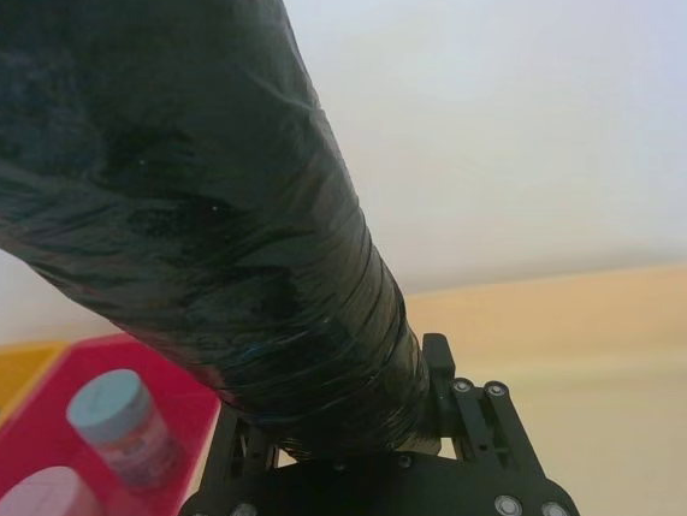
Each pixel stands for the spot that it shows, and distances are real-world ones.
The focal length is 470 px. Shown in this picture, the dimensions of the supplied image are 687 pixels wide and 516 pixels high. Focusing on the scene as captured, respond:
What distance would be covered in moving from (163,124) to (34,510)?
0.917ft

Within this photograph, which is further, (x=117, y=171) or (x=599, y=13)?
(x=599, y=13)

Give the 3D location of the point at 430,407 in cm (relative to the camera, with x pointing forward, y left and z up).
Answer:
(14.3, -2.6, -4.5)

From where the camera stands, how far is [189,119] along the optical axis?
6.2cm

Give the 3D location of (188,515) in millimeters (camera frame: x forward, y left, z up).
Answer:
(103, 34, -57)

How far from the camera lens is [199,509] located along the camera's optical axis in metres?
0.10

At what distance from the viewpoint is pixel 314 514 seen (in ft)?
0.33

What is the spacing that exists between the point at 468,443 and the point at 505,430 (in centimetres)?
1.2

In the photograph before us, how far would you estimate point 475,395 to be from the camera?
146 millimetres

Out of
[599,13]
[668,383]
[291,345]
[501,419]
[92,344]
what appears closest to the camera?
[291,345]

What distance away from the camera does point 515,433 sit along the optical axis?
0.13m

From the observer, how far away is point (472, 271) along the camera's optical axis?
363 mm

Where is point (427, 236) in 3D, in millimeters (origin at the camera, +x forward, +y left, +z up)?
(353, -63, 16)

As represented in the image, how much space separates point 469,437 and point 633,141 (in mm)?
246

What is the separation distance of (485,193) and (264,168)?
277 mm

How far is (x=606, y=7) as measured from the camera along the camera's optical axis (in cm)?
25.1

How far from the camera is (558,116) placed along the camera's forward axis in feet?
0.94

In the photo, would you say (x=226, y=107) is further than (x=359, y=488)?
No

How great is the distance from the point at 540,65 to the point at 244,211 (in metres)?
0.26

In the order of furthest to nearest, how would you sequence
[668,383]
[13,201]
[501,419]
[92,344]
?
[92,344]
[668,383]
[501,419]
[13,201]

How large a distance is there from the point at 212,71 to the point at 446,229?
0.982 feet

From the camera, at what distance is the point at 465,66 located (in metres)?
0.28

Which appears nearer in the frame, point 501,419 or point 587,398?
point 501,419
